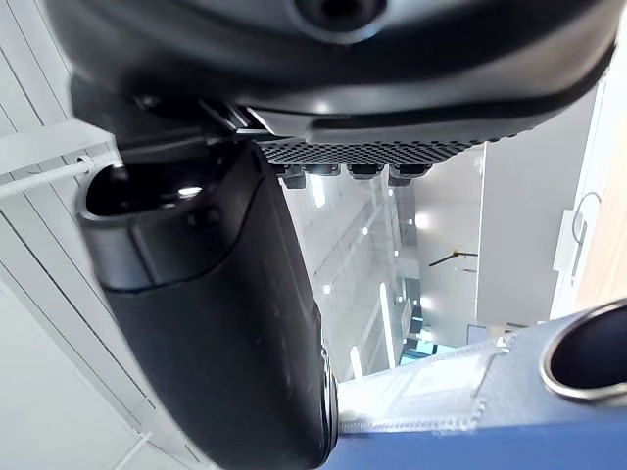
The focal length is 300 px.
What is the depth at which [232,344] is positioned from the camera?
0.170ft

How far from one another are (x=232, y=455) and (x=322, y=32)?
80 mm

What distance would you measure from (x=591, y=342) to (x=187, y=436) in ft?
0.388

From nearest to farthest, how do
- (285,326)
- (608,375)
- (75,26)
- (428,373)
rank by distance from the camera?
1. (75,26)
2. (285,326)
3. (608,375)
4. (428,373)

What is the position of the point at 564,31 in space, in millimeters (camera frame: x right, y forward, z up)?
(31, 37, 26)

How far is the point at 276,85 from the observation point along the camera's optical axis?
4.1cm

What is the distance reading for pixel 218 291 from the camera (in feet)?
0.156

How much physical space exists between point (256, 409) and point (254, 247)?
3.4 cm

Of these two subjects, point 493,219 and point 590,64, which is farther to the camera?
point 493,219

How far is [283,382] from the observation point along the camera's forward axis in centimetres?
6.1

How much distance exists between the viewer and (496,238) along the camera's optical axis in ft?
3.673

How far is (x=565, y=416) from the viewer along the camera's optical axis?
0.274 ft

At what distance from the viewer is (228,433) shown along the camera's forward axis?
0.061 metres

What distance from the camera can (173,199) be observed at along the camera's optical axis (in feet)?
0.143

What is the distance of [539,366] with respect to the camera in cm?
10.0

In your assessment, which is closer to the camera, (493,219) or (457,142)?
(457,142)

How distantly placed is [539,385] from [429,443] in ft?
0.136

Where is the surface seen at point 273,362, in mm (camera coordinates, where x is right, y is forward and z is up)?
(-9, 58, -24)

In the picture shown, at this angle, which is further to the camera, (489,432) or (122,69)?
(489,432)

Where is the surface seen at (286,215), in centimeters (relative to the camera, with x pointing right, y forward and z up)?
(-0.7, 6.0, 0.5)

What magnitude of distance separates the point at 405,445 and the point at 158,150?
0.408 ft

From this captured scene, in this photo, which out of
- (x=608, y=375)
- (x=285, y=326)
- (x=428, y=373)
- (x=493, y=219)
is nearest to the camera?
(x=285, y=326)

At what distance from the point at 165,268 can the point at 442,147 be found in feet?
0.181
